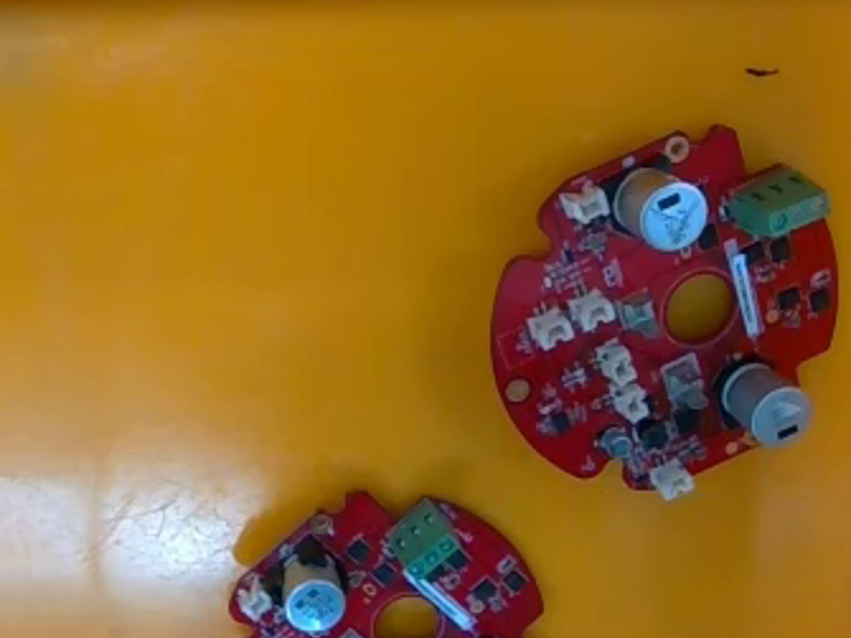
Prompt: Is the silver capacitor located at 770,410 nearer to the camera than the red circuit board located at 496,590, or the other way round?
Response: the silver capacitor

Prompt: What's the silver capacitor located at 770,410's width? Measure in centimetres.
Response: approximately 1.4 cm

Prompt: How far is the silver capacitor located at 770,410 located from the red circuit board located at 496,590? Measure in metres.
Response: approximately 0.093 m

